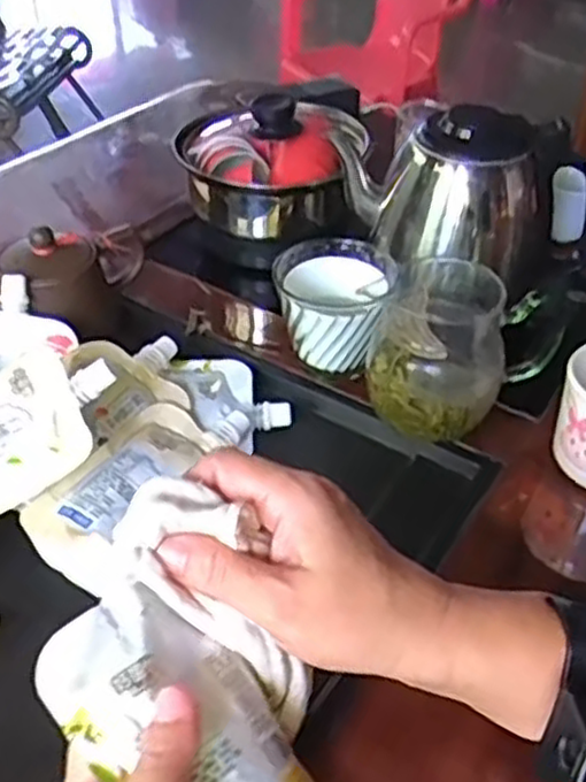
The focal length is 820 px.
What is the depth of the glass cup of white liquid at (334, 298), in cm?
56.9
